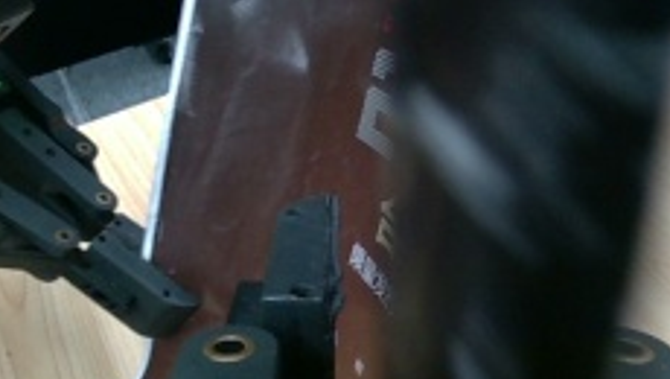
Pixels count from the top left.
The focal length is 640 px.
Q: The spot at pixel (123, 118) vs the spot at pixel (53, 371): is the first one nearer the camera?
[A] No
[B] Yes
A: [A] No
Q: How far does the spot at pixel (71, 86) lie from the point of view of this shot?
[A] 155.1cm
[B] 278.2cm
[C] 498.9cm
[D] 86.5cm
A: [A] 155.1cm
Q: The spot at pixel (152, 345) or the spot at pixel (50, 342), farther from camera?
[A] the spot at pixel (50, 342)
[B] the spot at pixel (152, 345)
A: [A] the spot at pixel (50, 342)
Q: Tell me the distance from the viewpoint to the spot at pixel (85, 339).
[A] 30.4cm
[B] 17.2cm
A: [A] 30.4cm
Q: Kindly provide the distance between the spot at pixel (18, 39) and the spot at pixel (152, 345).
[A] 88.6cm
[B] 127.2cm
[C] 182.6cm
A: [B] 127.2cm
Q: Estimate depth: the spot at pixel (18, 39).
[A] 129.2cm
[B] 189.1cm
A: [A] 129.2cm
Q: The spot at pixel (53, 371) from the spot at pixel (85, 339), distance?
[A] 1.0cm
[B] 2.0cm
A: [B] 2.0cm
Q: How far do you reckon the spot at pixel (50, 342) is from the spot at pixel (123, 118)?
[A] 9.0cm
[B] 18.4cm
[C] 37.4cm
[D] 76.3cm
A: [B] 18.4cm
